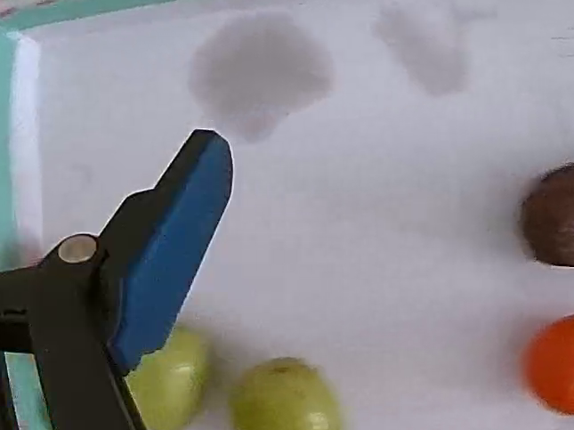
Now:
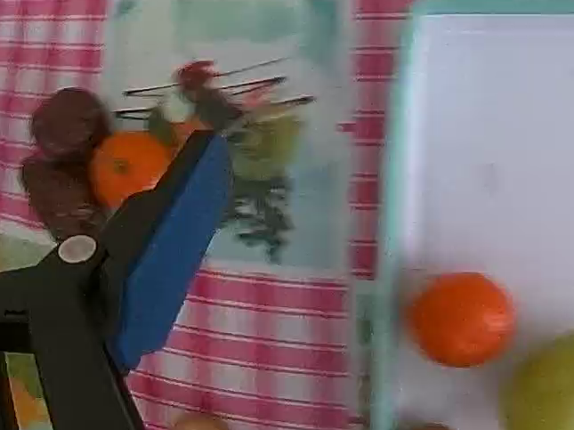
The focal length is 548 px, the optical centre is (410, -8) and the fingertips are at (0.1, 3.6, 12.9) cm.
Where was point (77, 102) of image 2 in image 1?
out of view
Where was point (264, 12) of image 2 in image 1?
out of view
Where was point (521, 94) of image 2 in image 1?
[105, 93]
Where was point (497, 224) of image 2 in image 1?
[93, 215]
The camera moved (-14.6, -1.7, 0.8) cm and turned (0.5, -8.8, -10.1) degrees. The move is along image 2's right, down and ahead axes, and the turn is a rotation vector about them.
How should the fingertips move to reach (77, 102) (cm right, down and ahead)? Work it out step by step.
Match in image 1: out of view, so can't triangulate
Depth by eye: about 19.8 cm
Right of the camera: about -14.1 cm
Down from the camera: about 4.7 cm
Offset = (right, down, depth) - fingertips = (-14.1, 4.7, 19.8) - (0.1, 3.6, 12.9) = (-14.2, 1.1, 6.9) cm
Would closing now pinch that exact spot? no
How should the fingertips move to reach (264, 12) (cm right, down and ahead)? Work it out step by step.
Match in image 1: out of view, so can't triangulate
Depth by eye: about 23.4 cm
Right of the camera: about -6.4 cm
Down from the camera: about 0.9 cm
Offset = (right, down, depth) - fingertips = (-6.4, 0.9, 23.4) - (0.1, 3.6, 12.9) = (-6.5, -2.7, 10.5) cm
Would closing now pinch that exact spot? no
